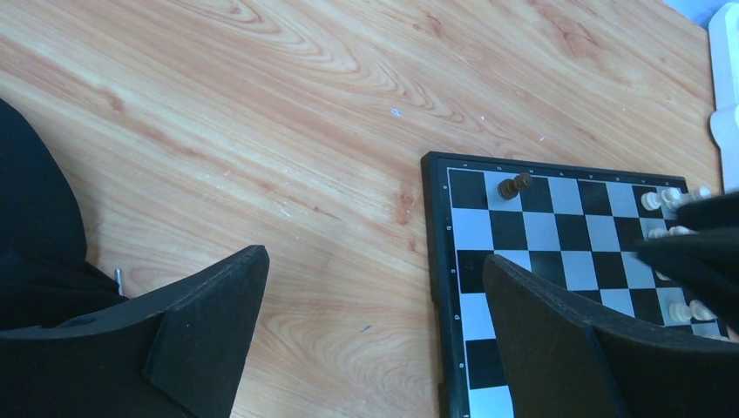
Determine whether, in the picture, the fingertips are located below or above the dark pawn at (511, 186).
Below
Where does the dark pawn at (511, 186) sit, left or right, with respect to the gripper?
Right
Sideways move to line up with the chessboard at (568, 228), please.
Right: 16cm
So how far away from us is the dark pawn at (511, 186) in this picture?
Approximately 29cm
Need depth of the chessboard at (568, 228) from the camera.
Approximately 31cm
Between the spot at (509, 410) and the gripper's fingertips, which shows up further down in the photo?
The spot at (509, 410)
